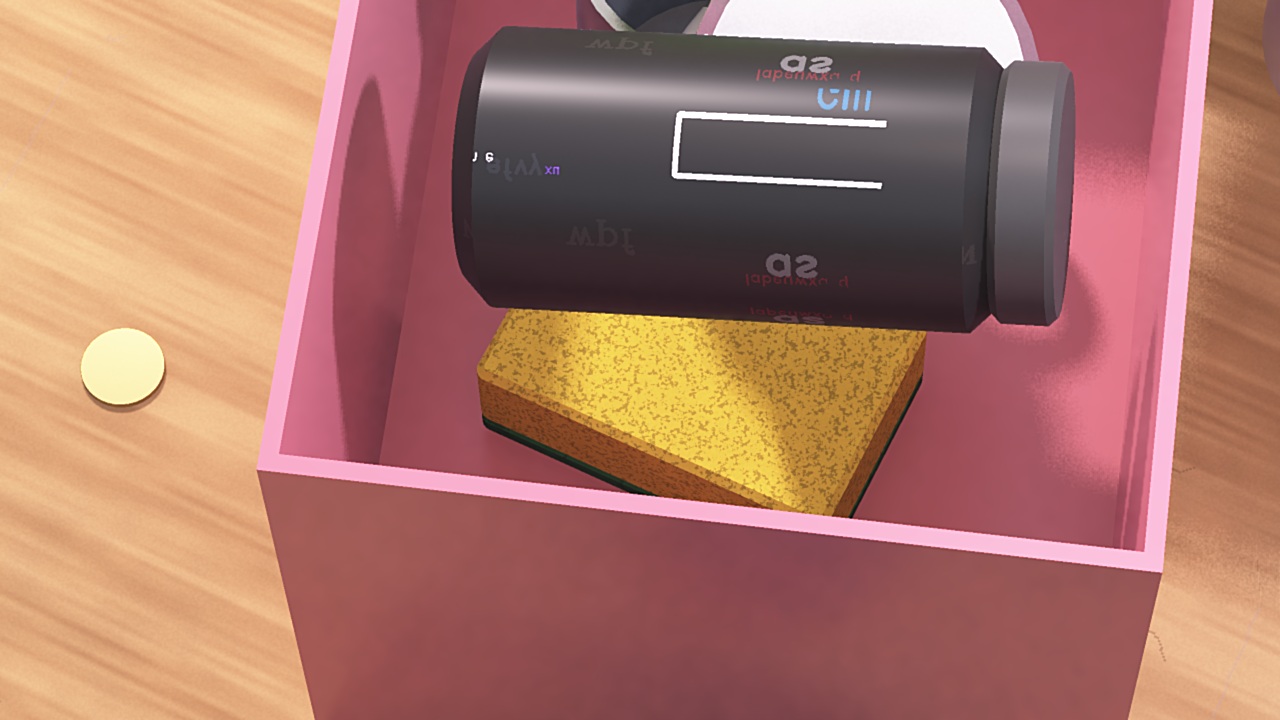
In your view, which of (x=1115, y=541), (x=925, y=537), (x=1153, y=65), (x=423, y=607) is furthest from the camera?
(x=1153, y=65)

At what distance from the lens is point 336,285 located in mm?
1070

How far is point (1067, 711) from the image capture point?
1.076m

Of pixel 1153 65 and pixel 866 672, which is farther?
pixel 1153 65

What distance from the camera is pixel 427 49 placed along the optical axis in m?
1.193

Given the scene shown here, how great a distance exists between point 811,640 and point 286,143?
25.3 centimetres

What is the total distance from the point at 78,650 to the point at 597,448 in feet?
0.471

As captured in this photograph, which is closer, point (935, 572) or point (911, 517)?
point (935, 572)

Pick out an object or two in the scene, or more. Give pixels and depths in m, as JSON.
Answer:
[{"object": "sponge", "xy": [704, 404], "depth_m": 1.151}]

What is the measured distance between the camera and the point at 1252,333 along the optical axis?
120.3 centimetres

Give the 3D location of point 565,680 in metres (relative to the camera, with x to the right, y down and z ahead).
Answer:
(-0.018, 0.077, 1.101)

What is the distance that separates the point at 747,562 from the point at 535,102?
0.115 meters

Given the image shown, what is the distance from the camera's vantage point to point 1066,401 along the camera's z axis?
1.192 m

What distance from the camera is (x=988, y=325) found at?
120.2 cm

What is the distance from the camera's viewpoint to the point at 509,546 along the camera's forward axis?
1027 millimetres

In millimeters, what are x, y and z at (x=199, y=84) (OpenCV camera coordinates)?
(-120, -75, 1239)

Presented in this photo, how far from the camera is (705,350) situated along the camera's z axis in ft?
3.797
